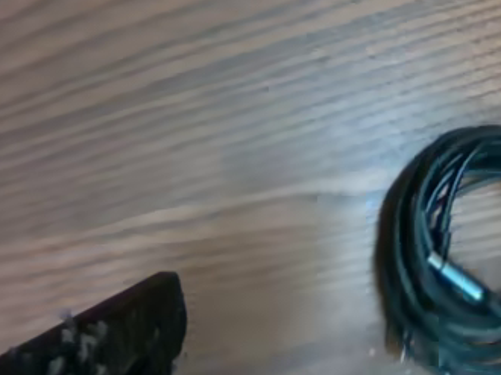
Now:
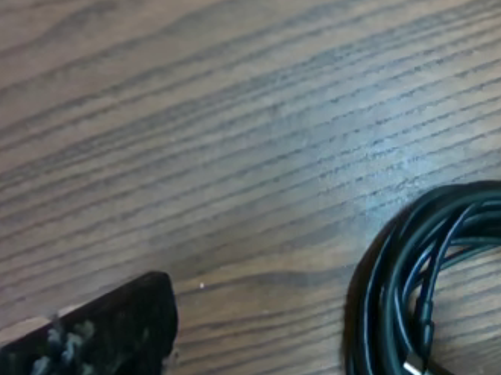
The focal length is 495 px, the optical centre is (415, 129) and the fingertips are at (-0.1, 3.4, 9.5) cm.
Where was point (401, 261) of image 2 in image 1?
[426, 182]
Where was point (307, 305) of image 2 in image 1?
[348, 220]
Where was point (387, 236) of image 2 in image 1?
[414, 166]
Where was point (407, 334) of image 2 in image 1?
[430, 239]
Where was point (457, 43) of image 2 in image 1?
[475, 14]
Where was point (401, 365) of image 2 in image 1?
[426, 259]
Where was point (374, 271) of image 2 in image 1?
[403, 192]
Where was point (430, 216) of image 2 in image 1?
[449, 149]
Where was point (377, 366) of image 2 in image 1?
[406, 261]
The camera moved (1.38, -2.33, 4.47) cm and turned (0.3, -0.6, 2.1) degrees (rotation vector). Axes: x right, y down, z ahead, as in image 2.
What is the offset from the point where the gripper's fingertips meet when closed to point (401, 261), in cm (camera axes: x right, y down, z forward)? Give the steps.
Same point in image 1: (426, 182)
Lens distortion: small
Without the rotation = (426, 182) rotated by (-0.3, 0.6, -2.1) degrees = (433, 184)
Disparity in y = 184 - 261 = -77 px
Pixels from centre = 184 - 129 = 55 px
Depth = (focal length * move down - pixels from centre * move ahead) / disparity = (495 * (-2.33) - 55 * 4.47) / (-77) = (-1153.35 - 245.85) / (-77) = -1399.2 / (-77) = 18.2 cm
Right of the camera = (x - centre x) * depth / focal length = (401 - 415) * 18.2 / 495 = -0.5 cm
Down from the camera = (y - centre y) * depth / focal length = (261 - 129) * 18.2 / 495 = 4.9 cm
Offset = (right, down, depth) - fingertips = (-0.5, 4.9, 18.2) - (-0.1, 3.4, 9.5) = (-0.4, 1.5, 8.7) cm
Would closing now pinch that exact spot? no
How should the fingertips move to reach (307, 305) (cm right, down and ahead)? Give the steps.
Same point in image 1: (348, 220)
Lens distortion: small
Without the rotation = (348, 220) rotated by (-0.3, 0.6, -2.1) degrees = (357, 225)
Disparity in y = 225 - 305 = -80 px
Pixels from centre = 225 - 129 = 96 px
Depth = (focal length * move down - pixels from centre * move ahead) / disparity = (495 * (-2.33) - 96 * 4.47) / (-80) = (-1153.35 - 429.12) / (-80) = -1582.47 / (-80) = 19.8 cm
Right of the camera = (x - centre x) * depth / focal length = (307 - 415) * 19.8 / 495 = -4.3 cm
Down from the camera = (y - centre y) * depth / focal length = (305 - 129) * 19.8 / 495 = 7.0 cm
Offset = (right, down, depth) - fingertips = (-4.3, 7.0, 19.8) - (-0.1, 3.4, 9.5) = (-4.2, 3.6, 10.3) cm
Would closing now pinch that exact spot? no
